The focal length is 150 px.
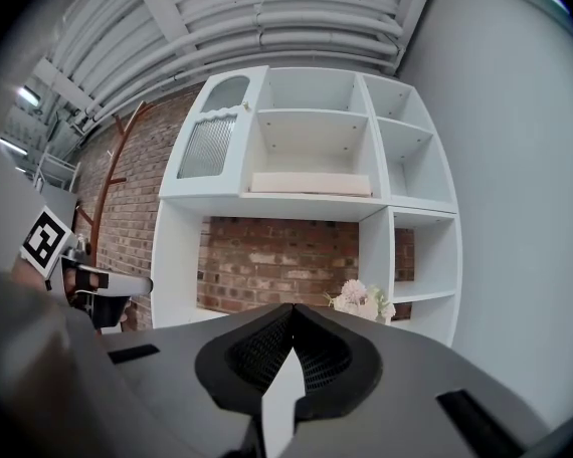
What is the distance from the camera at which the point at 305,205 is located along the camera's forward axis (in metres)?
0.44

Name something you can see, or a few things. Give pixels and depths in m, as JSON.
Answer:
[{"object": "slab", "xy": [310, 184], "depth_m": 0.381}]

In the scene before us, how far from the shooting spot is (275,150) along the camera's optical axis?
2.135ft

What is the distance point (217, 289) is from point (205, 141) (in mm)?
633

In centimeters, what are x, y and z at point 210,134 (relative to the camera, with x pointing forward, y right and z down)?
(44.3, -26.1, -32.3)

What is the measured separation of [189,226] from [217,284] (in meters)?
0.30

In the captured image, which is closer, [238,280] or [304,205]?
[304,205]

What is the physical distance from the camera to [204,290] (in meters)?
0.68

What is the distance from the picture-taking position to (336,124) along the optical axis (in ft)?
1.53

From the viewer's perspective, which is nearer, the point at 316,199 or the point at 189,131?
the point at 316,199

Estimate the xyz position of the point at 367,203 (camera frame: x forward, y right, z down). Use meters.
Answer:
(0.370, 0.214, -0.069)

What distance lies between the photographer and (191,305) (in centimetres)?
56.2

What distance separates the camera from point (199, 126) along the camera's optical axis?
1.499 feet

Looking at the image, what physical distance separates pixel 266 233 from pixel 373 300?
50.8 centimetres

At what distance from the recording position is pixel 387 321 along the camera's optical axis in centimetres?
28.1

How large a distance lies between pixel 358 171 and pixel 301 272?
48.4 cm

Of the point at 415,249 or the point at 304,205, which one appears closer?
the point at 304,205

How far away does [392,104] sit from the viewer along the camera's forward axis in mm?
539
